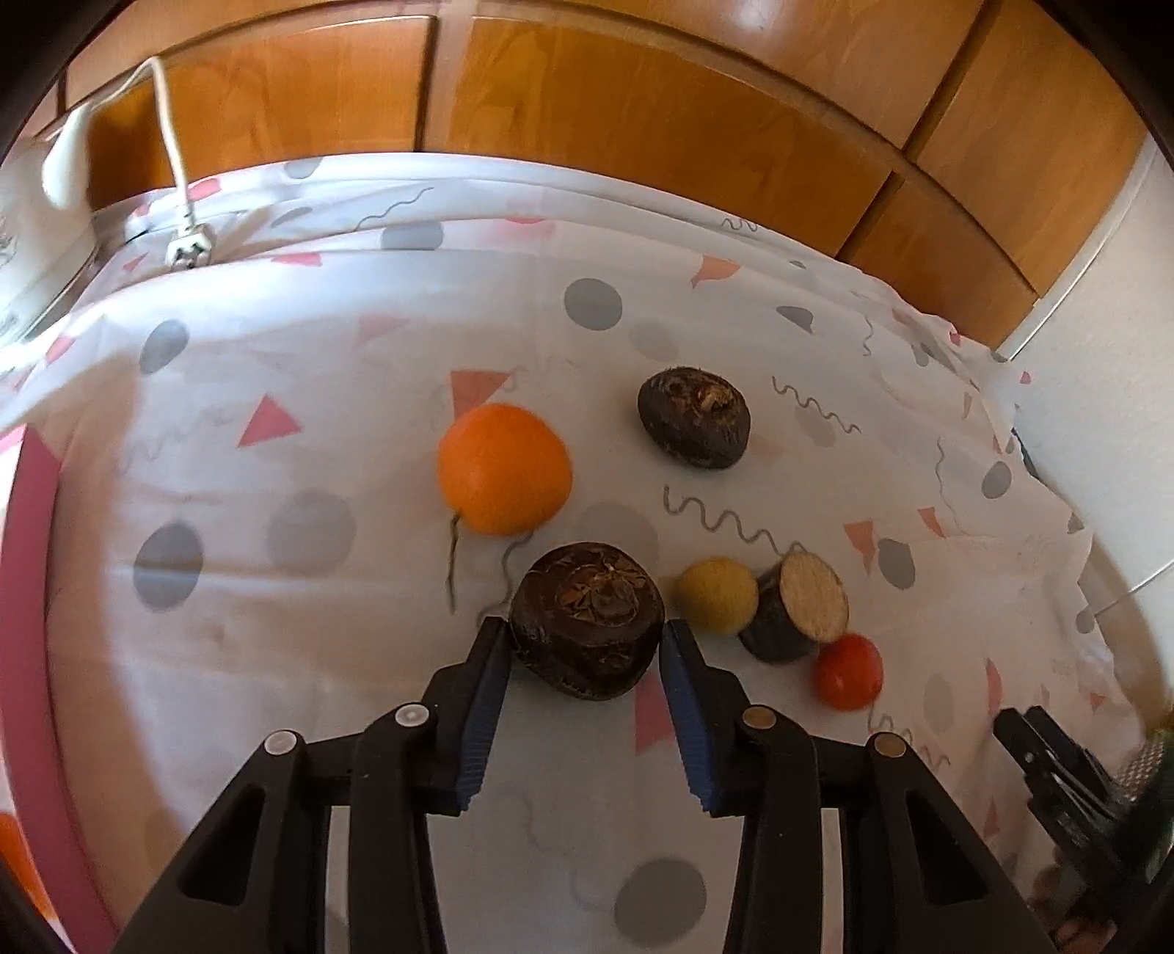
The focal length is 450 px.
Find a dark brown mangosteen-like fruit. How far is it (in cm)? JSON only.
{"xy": [585, 614], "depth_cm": 10.7}
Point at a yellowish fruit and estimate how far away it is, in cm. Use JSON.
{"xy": [715, 594], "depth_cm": 13.2}
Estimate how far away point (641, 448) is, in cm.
17.7
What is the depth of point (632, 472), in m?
0.170
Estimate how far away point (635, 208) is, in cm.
25.7
